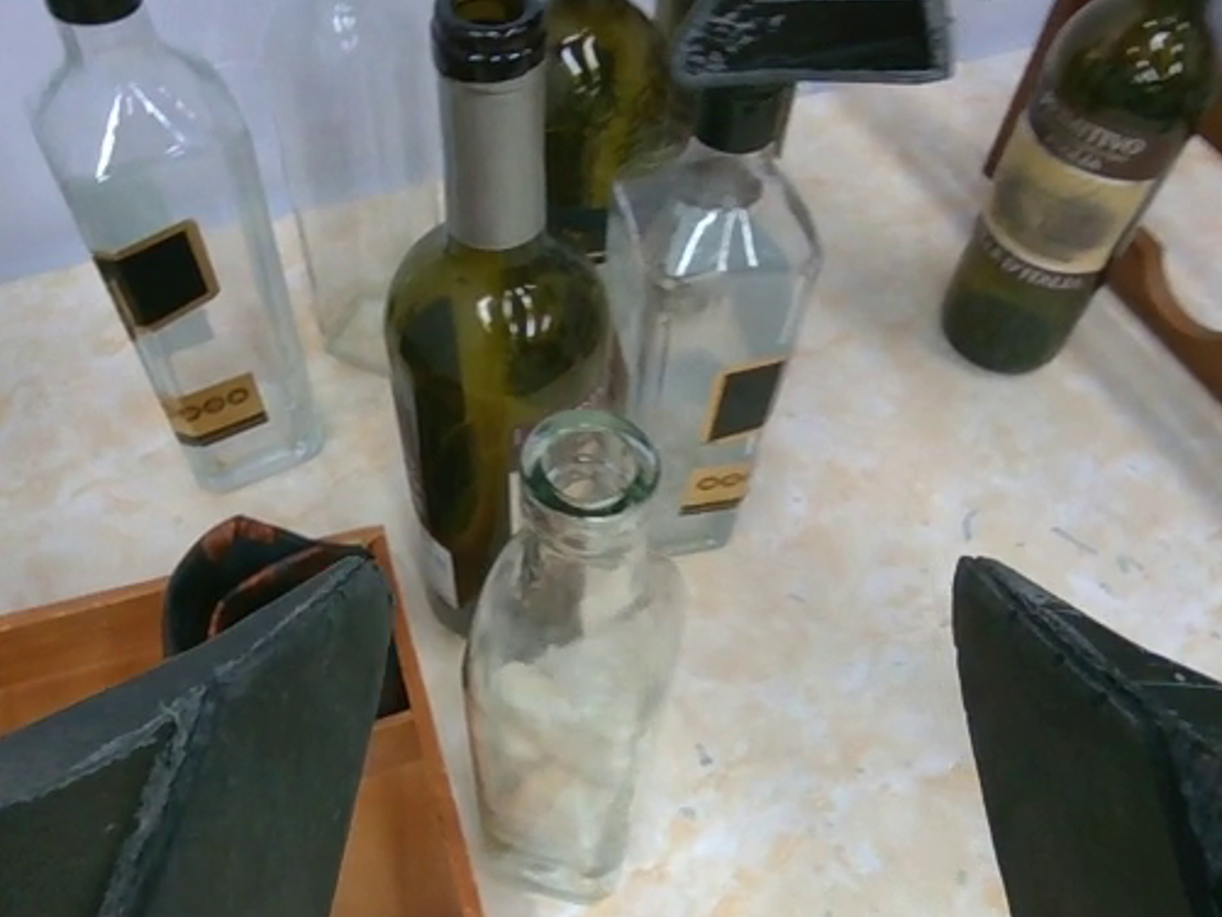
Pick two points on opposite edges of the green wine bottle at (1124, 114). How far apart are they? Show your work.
Actual span ≈ 7.4 cm
Edge pixels: (1039, 68), (1184, 147)
Span in the image = √((1184 − 1039)² + (147 − 68)²) = 165 px
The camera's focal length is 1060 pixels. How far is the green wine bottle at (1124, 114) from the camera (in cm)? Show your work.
Distance = focal length × actual span / span in the image = 1060 × 7.4 / 165 = 47.5 cm
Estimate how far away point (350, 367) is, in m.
0.558
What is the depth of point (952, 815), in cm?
44.7
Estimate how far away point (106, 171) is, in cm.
35.5
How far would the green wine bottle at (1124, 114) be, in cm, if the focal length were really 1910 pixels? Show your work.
Distance = focal length × actual span / span in the image = 1910 × 7.4 / 165 = 85.7 cm
